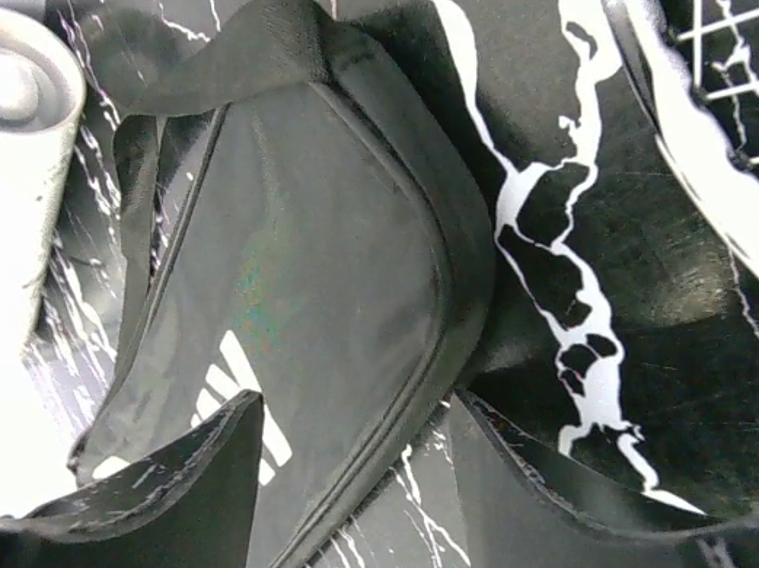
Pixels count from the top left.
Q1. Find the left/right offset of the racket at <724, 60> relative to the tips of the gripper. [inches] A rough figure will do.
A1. 2 in right

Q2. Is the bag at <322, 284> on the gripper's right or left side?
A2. Left

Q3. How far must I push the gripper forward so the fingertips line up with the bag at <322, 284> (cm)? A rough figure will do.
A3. 4 cm

